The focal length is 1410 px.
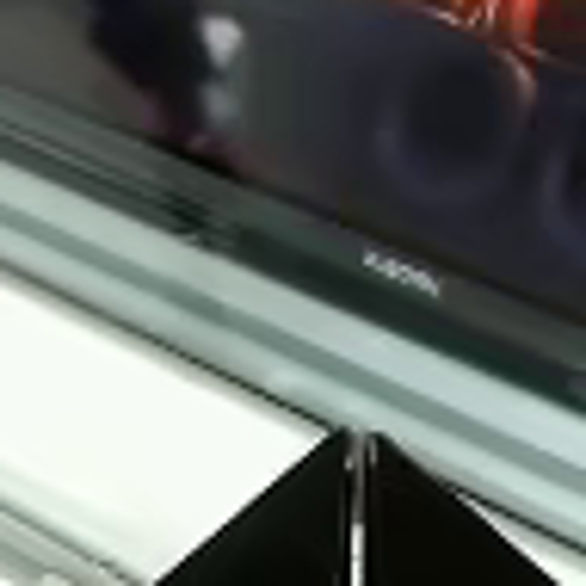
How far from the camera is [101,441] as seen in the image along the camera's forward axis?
533 millimetres

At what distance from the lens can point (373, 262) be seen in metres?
0.47

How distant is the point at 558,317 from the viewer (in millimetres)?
436

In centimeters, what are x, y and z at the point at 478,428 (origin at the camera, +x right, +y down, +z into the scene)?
(6.0, 4.4, 45.3)

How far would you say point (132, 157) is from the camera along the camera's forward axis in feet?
1.70

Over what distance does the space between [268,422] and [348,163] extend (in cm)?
9.5

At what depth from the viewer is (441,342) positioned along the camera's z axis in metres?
0.46

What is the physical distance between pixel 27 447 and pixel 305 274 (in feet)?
0.47

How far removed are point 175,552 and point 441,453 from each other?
115 millimetres

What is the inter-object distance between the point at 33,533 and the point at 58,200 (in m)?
0.13

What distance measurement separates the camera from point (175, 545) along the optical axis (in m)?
0.52

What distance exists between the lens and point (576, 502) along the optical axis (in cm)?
43.6

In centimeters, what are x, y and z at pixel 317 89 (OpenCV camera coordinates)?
(0.8, -6.8, 47.6)

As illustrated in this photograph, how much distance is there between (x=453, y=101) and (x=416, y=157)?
0.86 inches

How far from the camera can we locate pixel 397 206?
18.23 inches

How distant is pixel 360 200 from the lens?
0.47 meters

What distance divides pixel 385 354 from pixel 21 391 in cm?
16.0

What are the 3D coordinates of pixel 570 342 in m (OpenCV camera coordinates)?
(0.086, 0.015, 0.435)
